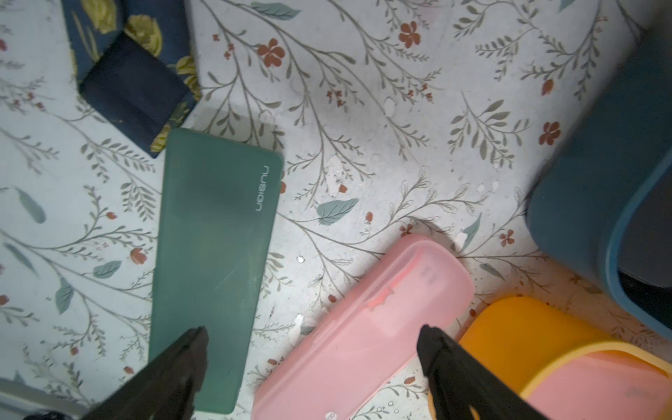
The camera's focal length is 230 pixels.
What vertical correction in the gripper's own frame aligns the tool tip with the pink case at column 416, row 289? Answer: The up/down offset of the pink case at column 416, row 289 from the tool axis, in gripper coordinates, is 0.046 m down.
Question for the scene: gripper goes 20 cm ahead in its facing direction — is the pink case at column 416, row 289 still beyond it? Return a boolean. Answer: False
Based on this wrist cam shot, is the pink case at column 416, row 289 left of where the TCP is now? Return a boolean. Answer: False
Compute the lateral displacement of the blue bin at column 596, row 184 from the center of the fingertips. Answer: The horizontal offset in the image from the tool tip to the blue bin at column 596, row 184 is 0.161 m right.
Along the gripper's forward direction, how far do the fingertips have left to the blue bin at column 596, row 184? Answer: Looking down the gripper's axis, the fingertips are behind the blue bin at column 596, row 184 by 0.065 m.
